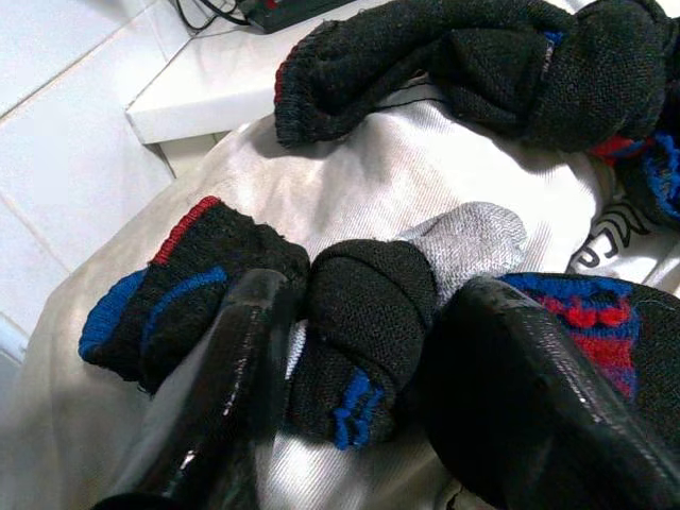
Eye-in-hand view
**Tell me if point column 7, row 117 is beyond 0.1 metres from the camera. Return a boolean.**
true

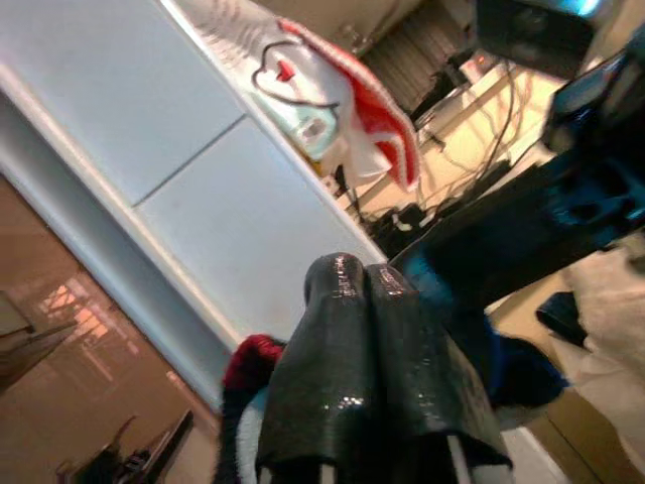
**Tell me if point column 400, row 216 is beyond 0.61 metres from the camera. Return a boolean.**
true

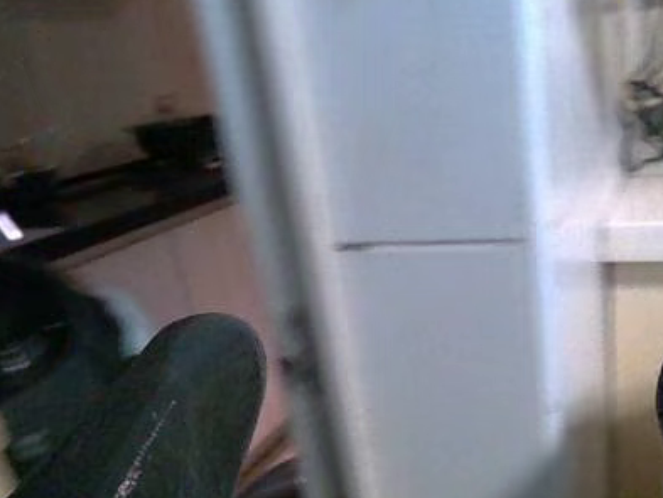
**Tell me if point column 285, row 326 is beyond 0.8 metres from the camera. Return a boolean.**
false

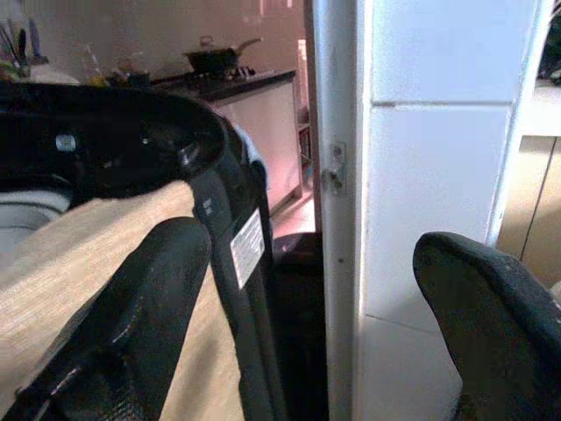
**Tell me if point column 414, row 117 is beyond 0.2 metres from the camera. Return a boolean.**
true

